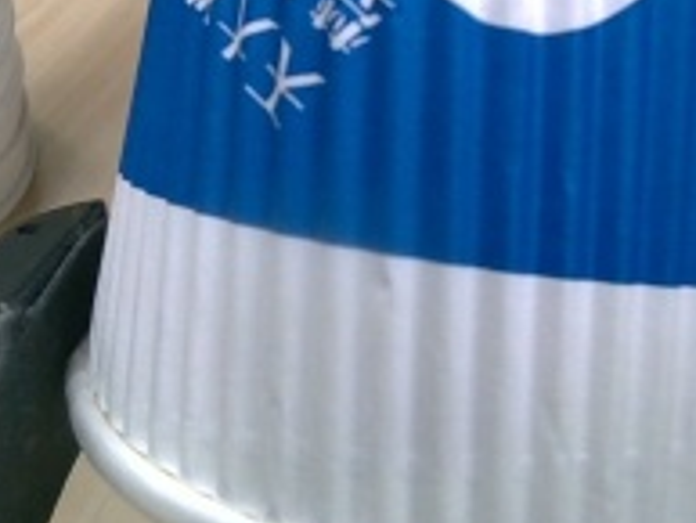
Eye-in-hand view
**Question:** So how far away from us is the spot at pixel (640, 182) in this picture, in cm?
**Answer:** 5.4 cm

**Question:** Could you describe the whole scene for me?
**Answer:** A ribbed cup-like container fills most of the view, with a blue band carrying white characters and part of a white shape, and a plain white section ending in a rolled rim. A dark piece that looks like a gripper finger is at the left edge. Behind it are a light wood-coloured surface and part of another whitish object in the upper left corner.

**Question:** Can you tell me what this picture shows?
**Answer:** It is a close-up of a ribbed blue and white paper cup with a rolled rim, with a dark gripper finger at the left edge.

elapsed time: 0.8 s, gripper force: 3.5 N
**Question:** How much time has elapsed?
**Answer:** 0.8 s

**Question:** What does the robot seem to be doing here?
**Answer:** Possibly picking up or placing a cup

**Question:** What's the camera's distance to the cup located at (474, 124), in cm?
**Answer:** 5.3 cm

